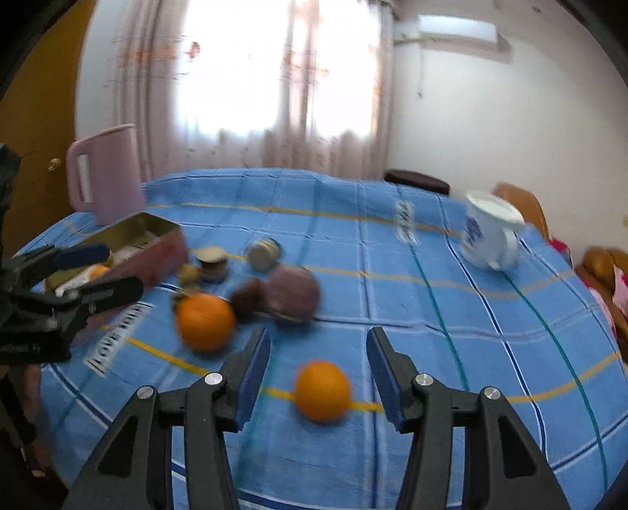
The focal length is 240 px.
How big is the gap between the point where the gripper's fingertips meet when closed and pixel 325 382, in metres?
0.029

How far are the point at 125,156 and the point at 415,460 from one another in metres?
0.608

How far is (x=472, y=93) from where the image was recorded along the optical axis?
4.751 ft

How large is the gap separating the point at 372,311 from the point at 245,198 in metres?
0.334

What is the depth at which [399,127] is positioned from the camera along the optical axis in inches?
82.76

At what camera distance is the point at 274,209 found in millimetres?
415

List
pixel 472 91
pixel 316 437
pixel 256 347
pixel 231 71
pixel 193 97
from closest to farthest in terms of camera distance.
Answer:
1. pixel 256 347
2. pixel 316 437
3. pixel 193 97
4. pixel 231 71
5. pixel 472 91

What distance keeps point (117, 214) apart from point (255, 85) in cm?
114.4

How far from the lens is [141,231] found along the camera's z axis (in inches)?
12.60

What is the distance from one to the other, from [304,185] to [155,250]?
0.289 meters

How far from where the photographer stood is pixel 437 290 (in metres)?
0.252

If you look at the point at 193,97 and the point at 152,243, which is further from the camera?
the point at 193,97

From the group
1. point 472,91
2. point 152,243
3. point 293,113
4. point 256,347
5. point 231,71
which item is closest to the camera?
point 256,347

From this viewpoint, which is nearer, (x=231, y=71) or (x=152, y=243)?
(x=152, y=243)

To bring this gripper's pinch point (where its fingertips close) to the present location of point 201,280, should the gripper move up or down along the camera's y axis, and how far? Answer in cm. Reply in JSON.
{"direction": "up", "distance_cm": 2.5}

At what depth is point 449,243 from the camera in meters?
0.364

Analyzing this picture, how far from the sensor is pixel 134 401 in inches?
2.11

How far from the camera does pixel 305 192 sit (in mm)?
421

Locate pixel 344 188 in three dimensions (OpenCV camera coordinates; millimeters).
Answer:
(49, -145, 411)

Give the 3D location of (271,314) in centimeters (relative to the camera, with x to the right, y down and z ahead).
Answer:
(-3.6, 3.5, 18.6)

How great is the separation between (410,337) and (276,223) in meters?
0.271

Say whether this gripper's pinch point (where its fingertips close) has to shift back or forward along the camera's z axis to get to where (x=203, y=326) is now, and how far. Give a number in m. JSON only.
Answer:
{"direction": "forward", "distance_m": 0.028}

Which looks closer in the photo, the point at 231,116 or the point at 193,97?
the point at 193,97

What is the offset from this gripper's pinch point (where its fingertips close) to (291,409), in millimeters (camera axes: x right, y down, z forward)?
(-17, 55, 10)

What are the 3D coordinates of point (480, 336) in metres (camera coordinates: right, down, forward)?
(0.163, 0.066, 0.192)

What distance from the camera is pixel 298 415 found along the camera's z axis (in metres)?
0.135

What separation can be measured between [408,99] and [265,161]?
1747 mm
